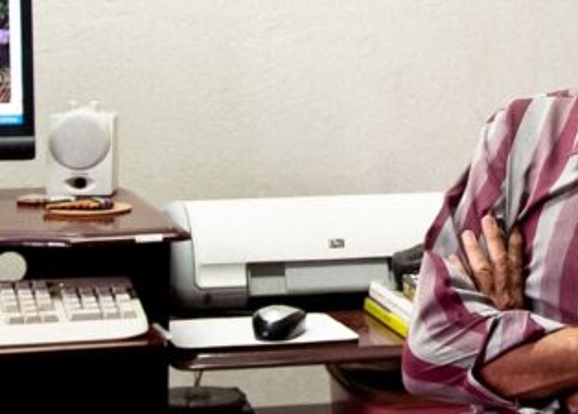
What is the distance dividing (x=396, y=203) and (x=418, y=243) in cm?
10

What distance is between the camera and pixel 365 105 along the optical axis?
10.9 feet

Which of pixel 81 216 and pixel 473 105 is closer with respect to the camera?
pixel 81 216

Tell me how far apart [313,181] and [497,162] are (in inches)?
34.5

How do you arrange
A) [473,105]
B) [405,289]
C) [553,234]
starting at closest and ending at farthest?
1. [553,234]
2. [405,289]
3. [473,105]

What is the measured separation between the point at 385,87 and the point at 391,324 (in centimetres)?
66

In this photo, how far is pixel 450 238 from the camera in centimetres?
247

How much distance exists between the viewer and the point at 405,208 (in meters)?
3.06

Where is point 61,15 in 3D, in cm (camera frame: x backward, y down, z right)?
(-317, -32, -38)

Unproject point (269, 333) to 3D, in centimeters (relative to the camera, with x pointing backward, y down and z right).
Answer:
(-269, 18, -3)

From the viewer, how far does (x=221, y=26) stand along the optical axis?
10.7 feet

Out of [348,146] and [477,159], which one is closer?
[477,159]

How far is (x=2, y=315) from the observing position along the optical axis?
8.37 feet

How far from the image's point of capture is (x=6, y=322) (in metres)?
2.53

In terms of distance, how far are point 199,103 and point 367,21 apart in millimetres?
331

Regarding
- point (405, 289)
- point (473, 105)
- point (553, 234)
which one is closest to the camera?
point (553, 234)

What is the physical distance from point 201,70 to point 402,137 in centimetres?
39

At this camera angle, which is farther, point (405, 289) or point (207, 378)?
point (207, 378)

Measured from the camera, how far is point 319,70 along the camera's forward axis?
3.30 metres

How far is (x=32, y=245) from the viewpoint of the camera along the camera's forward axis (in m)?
2.67

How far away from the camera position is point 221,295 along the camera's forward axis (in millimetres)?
2912

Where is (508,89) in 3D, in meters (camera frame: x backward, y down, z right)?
(-3.40, -0.21, 0.40)

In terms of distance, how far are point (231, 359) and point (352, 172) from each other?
78 centimetres
